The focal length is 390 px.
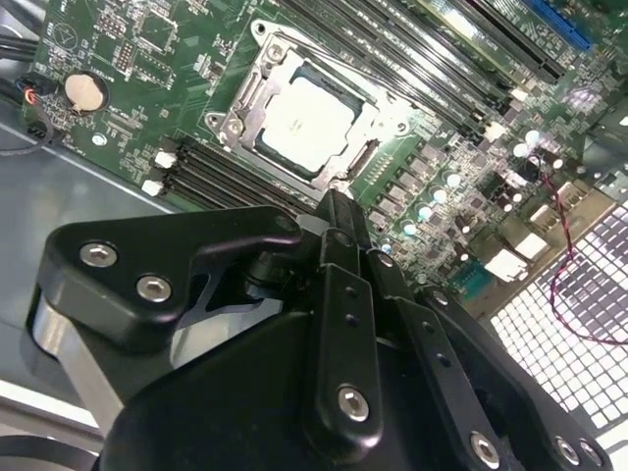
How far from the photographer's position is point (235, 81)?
0.704ft

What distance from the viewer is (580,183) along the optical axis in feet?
0.77

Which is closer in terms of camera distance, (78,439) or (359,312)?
(359,312)

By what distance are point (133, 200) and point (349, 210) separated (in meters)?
0.15

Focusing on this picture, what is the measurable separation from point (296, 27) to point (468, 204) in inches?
5.92

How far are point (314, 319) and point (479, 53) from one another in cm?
19.1

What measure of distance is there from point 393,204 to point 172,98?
14.6 centimetres

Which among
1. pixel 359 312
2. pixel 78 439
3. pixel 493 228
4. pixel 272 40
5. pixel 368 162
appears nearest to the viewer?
pixel 359 312

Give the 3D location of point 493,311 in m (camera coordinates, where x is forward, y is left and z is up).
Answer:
(0.254, -0.119, -0.051)

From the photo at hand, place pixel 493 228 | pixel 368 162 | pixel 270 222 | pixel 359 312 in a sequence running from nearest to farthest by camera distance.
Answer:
pixel 359 312, pixel 270 222, pixel 368 162, pixel 493 228

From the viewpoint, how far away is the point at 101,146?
9.15 inches

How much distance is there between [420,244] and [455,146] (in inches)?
2.77

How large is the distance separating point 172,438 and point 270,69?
19.2 cm

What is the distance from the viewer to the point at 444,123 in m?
0.23

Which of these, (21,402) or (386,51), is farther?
(386,51)

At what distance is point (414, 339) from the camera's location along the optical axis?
0.09 metres

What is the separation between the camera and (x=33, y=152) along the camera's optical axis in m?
0.22

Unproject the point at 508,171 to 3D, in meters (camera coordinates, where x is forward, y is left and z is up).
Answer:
(0.241, -0.122, 0.039)

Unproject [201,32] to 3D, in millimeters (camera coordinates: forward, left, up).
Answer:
(202, 58, 105)

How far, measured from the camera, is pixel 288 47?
202mm

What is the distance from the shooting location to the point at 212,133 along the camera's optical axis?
22.9 cm

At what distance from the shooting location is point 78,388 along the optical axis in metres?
0.07

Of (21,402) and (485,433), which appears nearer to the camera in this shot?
(485,433)
